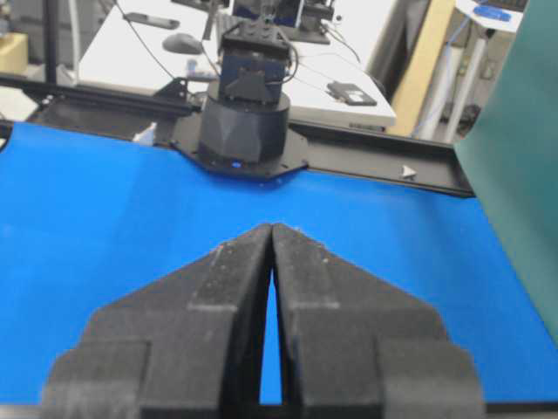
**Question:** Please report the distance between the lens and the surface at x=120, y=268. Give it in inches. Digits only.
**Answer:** 22.5

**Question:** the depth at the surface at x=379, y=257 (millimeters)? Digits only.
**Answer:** 673

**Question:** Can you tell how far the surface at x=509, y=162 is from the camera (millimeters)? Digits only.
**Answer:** 679

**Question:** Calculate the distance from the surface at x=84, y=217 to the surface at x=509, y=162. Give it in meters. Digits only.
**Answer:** 0.501

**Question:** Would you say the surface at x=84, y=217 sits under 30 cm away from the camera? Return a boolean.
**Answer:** False

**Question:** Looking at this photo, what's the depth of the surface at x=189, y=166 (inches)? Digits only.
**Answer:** 30.7

